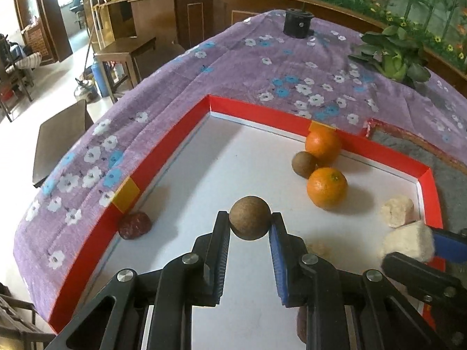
measured distance the black cup at (298, 23) to the round brown fruit at (250, 221) - 46 cm
farther from lens, the pale chunk or the red-rimmed tray - the red-rimmed tray
the green plant-the dark red date closer to camera - the dark red date
Euclidean distance the pale chunk at (409, 242) to the green plant at (392, 60) - 39 cm
spatial distance the small brown fruit at (304, 164) to the red-rimmed tray at (167, 155) - 12 cm
